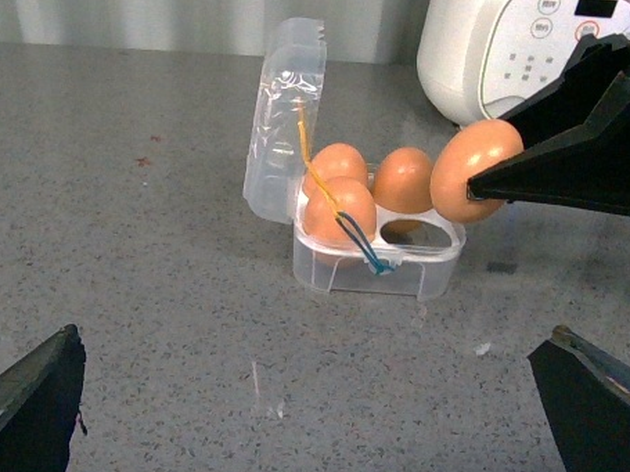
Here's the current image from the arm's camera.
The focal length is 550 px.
Question: Give the along-axis distance from the fingertip plane to the box at (x=421, y=262). Answer in centimeters. Answer in JSON.
Answer: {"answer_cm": 18.2}

Question: How far off is the egg at (x=486, y=144) from the hand's fingertips? Answer in centimeters. Answer in JSON.
Answer: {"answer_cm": 20.6}

Question: In the photo, does the box at (x=421, y=262) appear to the left of the hand? Answer in JSON.
Answer: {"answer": false}

